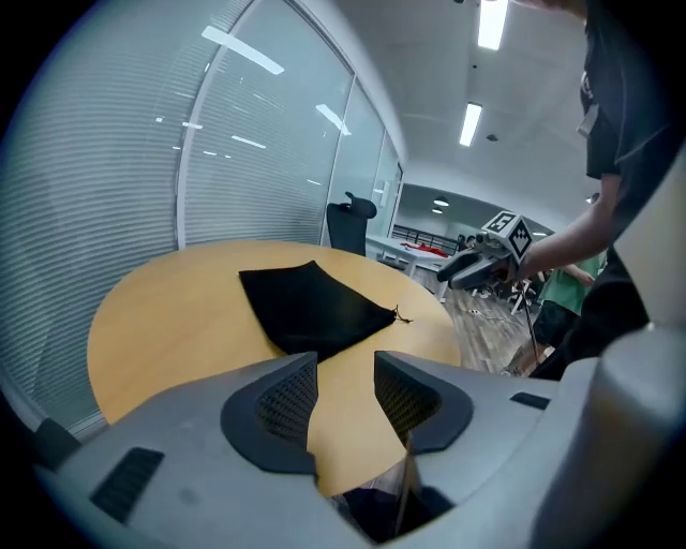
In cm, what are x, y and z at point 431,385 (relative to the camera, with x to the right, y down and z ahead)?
(3.2, 4.2, 4.9)

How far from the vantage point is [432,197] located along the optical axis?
3.953m

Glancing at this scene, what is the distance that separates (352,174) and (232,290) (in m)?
1.658

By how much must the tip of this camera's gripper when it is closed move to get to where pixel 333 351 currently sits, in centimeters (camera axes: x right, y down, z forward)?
(-2.4, 5.8, 10.7)

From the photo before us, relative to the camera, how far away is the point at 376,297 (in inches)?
16.31

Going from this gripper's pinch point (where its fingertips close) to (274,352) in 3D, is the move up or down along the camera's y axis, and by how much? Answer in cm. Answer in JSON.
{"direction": "down", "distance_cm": 5.5}

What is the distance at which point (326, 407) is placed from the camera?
139mm

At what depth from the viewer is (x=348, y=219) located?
109.9 centimetres

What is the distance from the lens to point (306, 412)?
0.280 ft

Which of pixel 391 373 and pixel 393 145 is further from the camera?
pixel 393 145

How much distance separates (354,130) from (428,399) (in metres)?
1.894

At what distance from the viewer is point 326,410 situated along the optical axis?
137 mm

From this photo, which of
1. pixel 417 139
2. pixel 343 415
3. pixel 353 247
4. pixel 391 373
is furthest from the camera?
pixel 417 139

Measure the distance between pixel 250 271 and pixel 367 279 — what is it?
14.19 inches

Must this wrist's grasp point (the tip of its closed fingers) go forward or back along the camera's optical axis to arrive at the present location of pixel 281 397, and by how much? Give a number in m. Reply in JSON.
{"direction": "back", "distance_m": 0.045}

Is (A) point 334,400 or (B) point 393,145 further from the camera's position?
(B) point 393,145

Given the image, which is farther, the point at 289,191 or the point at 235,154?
the point at 289,191

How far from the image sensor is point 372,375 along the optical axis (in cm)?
18.8

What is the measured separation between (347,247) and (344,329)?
90.6 cm

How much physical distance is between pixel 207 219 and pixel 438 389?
0.904 meters

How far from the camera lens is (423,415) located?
0.050 m

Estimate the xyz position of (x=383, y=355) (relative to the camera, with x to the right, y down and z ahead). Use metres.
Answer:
(0.023, 0.050, 0.090)

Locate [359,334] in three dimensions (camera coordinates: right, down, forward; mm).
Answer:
(25, 102, 260)

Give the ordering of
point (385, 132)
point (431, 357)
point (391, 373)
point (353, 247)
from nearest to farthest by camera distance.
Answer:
point (391, 373) → point (431, 357) → point (353, 247) → point (385, 132)

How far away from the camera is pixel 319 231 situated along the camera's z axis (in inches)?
55.35

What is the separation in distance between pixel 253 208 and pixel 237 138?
0.369 meters

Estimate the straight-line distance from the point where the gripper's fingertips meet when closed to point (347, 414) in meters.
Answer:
0.096
